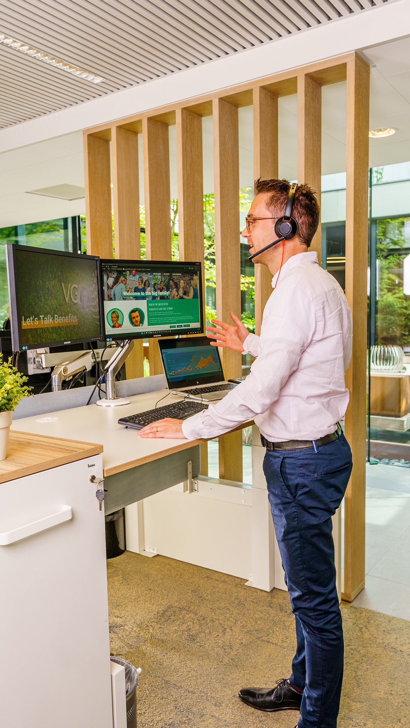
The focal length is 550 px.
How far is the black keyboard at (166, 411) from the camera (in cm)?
217.2
